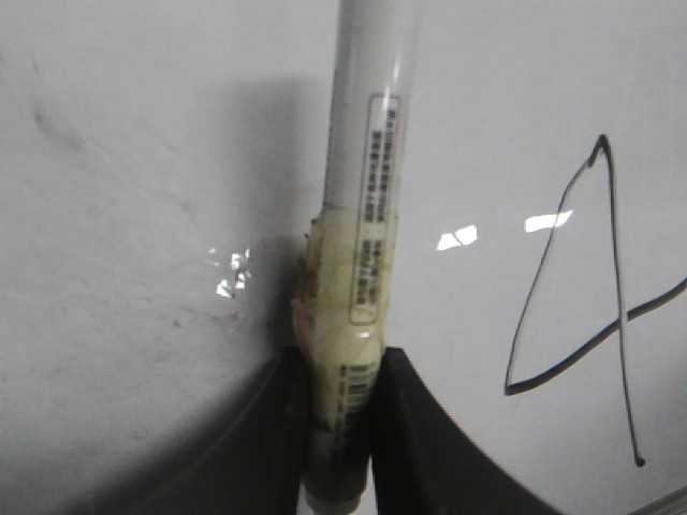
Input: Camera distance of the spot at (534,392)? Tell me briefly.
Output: I'd say 0.160 m.
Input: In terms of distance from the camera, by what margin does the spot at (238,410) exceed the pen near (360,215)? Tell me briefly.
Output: Roughly 0.038 m.
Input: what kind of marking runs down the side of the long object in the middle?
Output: a narrow strip of small dark marks
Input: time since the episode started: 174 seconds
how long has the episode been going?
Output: 174 seconds
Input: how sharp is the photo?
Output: pretty soft and a bit blurry
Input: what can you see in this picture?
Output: a pale stick-like object with a yellowish lower part, a thin bent dark wire or cord, dark gripper parts and a light grey surface.
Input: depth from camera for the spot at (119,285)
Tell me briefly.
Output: It's 0.112 m away.
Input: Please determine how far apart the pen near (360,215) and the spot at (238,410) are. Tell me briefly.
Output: My estimate is 0.064 m.
